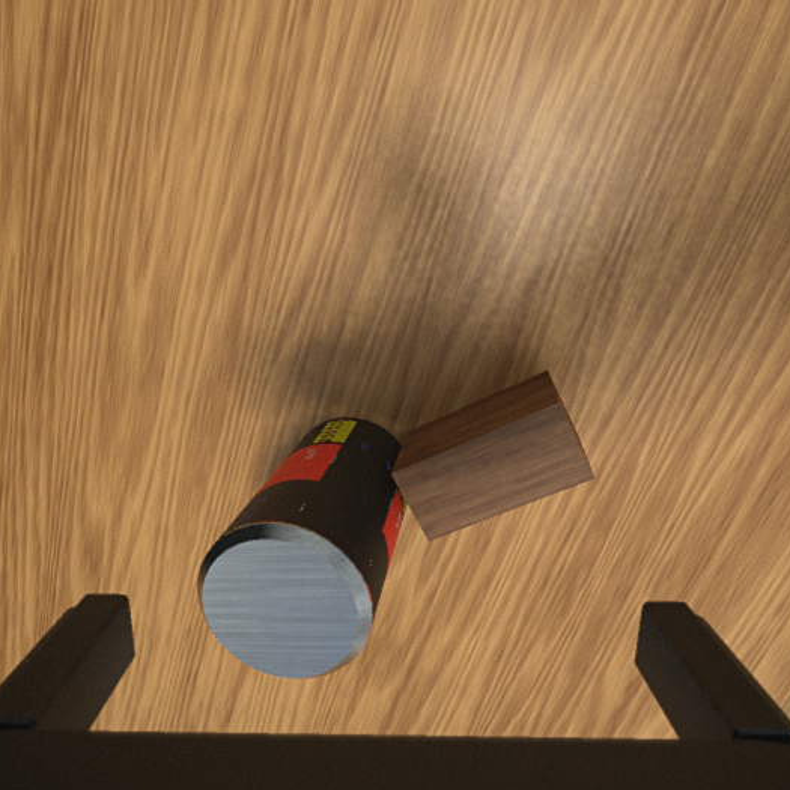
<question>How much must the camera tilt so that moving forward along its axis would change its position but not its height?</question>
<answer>about 71 degrees</answer>
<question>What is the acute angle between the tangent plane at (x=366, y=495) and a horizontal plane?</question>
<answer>about 90 degrees</answer>
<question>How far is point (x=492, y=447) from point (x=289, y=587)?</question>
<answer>about 10.1 centimetres</answer>
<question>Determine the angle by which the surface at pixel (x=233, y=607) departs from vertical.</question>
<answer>about 90 degrees</answer>
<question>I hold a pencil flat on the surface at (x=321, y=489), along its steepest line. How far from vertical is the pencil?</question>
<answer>about 0 degrees</answer>
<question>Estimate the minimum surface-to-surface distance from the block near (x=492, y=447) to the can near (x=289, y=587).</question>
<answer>about 0.4 centimetres</answer>
